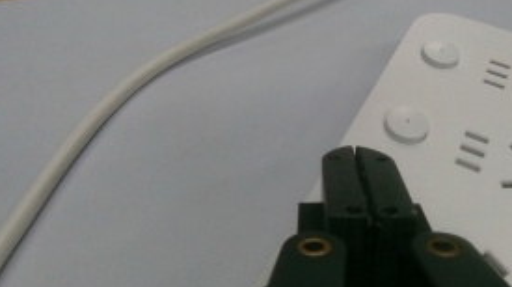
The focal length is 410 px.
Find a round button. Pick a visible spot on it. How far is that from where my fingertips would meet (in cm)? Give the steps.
Where the fingertips would meet: at (347, 187), depth ≈ 11.4 cm
Round button: at (404, 122), depth ≈ 13.2 cm
Ahead = object depth − fingertip depth = 13.2 − 11.4 = 1.8 cm
Right of the fingertips ≈ 2.0 cm
Down from the fingertips ≈ -2.0 cm
Distance = √(ahead² + right² + down²) = √(1.8² + 2.0² + (-2.0)²) = 3.4 cm
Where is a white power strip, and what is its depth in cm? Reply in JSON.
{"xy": [464, 114], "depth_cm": 13.8}
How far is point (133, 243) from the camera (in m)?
0.136
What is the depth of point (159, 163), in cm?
15.7
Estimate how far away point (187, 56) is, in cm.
19.4
